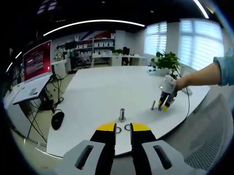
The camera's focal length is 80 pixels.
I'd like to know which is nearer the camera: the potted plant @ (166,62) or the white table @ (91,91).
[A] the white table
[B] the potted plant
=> A
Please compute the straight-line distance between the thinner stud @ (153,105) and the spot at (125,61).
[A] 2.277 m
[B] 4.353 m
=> B
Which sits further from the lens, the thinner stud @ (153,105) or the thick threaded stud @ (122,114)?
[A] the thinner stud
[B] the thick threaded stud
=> A
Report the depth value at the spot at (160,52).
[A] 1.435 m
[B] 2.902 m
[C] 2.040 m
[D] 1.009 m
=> B
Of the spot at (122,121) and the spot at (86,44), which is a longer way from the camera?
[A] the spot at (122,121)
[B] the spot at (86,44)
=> B
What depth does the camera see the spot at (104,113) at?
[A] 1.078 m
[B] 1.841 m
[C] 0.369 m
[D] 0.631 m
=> C
